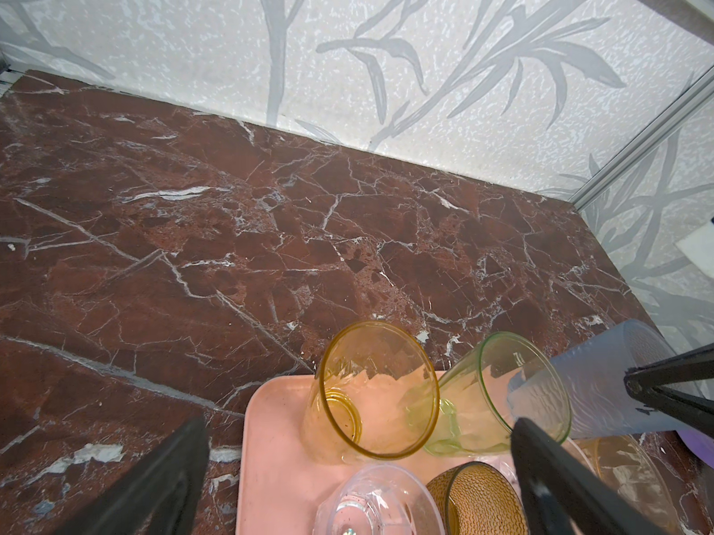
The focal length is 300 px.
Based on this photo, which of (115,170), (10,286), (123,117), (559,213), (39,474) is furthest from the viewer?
(559,213)

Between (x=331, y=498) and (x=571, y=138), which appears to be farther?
(x=571, y=138)

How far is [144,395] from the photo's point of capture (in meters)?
0.27

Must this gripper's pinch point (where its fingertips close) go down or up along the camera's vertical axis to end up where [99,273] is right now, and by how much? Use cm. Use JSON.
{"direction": "up", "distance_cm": 4.5}

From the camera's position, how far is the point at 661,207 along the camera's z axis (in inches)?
25.90

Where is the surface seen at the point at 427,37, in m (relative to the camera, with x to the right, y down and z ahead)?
(0.118, -0.358, 0.498)

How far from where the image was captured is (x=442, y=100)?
0.58 m

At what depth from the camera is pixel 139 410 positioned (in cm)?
26.5

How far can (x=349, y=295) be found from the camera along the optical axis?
1.313 ft

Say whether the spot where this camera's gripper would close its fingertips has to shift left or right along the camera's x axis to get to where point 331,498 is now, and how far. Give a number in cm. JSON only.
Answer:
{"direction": "left", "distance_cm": 2.3}

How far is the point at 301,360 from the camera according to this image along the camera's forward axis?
33.4 cm

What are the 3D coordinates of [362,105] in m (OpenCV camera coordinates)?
(0.011, -0.287, 0.569)

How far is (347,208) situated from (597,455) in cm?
46.5

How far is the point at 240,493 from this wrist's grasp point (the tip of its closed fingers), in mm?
214

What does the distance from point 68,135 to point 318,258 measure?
0.35m

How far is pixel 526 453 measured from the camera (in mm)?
87

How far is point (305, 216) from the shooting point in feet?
1.49

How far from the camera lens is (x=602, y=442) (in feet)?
1.28

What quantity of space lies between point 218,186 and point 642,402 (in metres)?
0.50

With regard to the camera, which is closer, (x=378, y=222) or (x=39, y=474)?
(x=39, y=474)

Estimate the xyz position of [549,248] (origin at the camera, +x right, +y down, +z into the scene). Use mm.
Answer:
(408, -38, 630)

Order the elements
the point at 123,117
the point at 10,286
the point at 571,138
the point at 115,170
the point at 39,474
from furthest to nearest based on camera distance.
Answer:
the point at 571,138, the point at 123,117, the point at 115,170, the point at 10,286, the point at 39,474

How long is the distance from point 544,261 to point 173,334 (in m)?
0.63

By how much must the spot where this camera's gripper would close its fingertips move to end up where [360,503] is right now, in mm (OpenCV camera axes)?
(3, 152, 182)

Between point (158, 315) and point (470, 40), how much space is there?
0.60m

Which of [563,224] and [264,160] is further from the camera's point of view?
[563,224]

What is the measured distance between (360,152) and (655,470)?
62.4 centimetres
